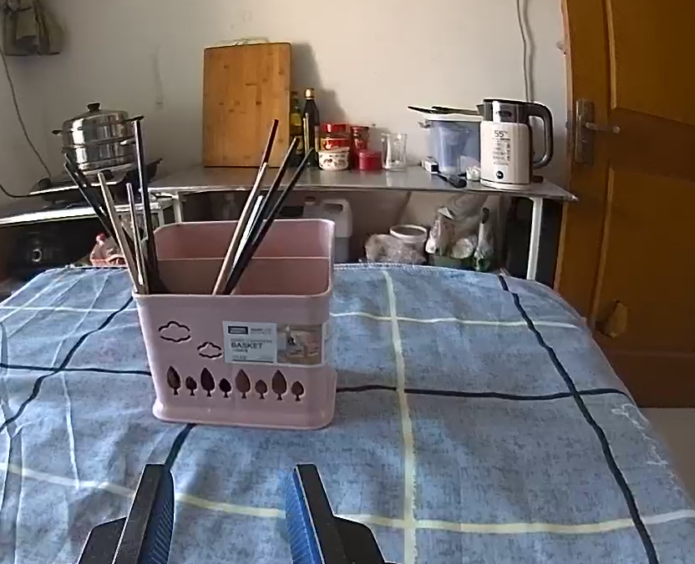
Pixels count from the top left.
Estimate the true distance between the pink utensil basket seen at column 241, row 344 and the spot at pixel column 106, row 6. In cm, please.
I'd say 180.7 centimeters.
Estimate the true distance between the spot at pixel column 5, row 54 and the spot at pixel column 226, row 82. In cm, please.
I'd say 84.6 centimeters.
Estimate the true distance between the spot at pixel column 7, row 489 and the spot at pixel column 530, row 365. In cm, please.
I'd say 46.5 centimeters.
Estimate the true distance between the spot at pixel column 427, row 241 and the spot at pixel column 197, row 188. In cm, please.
I'd say 77.1 centimeters.
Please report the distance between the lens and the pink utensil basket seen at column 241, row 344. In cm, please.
Maybe 36.3 centimeters.
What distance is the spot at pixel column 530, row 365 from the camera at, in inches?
About 18.8 inches from the camera.
